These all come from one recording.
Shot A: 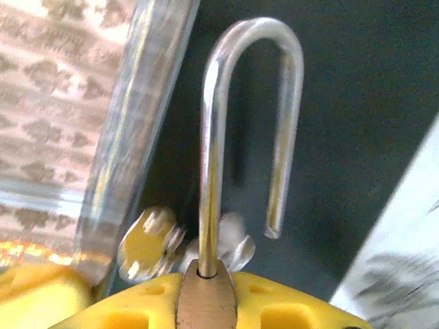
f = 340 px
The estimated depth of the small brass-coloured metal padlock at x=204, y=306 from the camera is 0.07 m.
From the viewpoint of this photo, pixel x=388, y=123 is 0.11 m away.
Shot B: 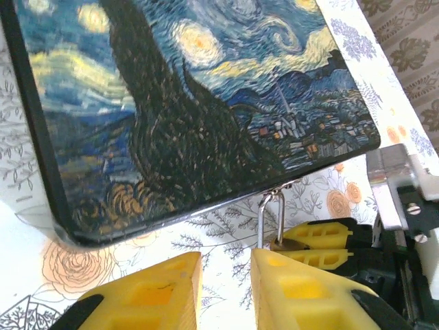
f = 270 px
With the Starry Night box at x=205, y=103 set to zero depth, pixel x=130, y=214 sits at -0.04 m.
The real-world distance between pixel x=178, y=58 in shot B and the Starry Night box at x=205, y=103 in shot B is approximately 0.03 m.
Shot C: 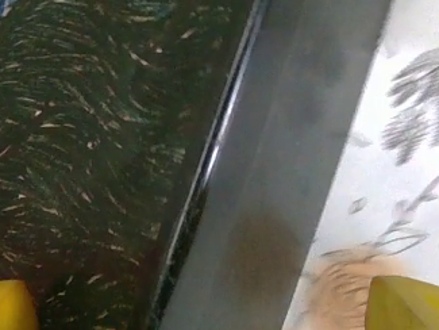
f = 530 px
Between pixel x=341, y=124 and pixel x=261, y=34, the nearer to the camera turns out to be pixel x=261, y=34.
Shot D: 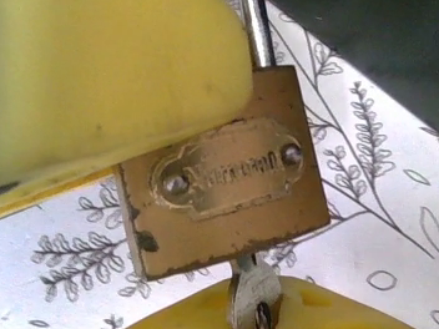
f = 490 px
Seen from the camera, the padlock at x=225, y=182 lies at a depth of 0.07 m.
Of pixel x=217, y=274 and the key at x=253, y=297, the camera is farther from pixel x=217, y=274.
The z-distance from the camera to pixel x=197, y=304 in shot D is 0.08 m.
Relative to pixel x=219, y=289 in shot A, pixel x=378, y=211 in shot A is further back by 0.05 m.
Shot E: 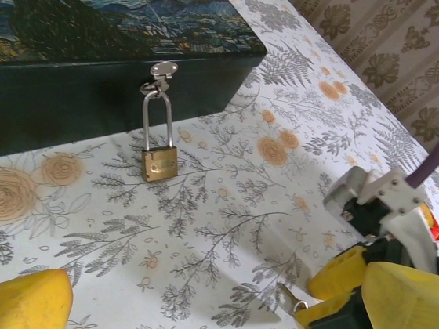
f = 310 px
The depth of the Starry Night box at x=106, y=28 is 0.21 m.
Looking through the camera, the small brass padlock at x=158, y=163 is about 0.25 m away.
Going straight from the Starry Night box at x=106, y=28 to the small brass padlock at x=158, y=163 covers 0.11 m.
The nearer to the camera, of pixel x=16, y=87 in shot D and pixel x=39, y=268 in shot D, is pixel x=16, y=87 in shot D.
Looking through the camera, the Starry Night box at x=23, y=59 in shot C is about 0.10 m away.
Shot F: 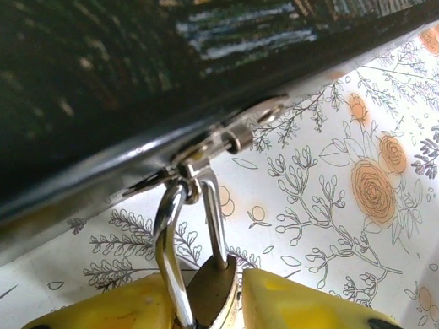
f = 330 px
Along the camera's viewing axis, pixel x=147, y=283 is 0.08 m out.
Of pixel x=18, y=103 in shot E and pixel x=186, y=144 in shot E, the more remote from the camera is pixel x=186, y=144 in shot E.
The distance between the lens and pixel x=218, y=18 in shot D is 0.06 m.
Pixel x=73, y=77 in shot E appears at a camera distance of 0.19 m.
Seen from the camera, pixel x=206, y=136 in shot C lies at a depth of 0.08 m.
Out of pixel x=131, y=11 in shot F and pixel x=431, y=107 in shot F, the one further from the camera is pixel x=431, y=107 in shot F.
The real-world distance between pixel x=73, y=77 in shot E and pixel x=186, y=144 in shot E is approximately 0.13 m.
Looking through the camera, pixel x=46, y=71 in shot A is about 0.49 m away.
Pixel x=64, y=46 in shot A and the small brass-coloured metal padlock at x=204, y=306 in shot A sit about 0.47 m from each other.
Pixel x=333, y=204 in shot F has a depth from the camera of 0.17 m.
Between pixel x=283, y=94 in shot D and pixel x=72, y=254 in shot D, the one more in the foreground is pixel x=283, y=94 in shot D.
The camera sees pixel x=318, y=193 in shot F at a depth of 0.17 m.
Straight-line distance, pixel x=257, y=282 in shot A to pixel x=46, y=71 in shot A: 0.51 m.
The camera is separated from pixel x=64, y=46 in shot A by 0.45 m.
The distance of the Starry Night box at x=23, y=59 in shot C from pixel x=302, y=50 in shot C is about 0.05 m.
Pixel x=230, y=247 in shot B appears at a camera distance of 0.22 m.
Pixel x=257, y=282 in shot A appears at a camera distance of 0.08 m.
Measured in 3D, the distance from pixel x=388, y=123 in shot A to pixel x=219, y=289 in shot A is 0.08 m.
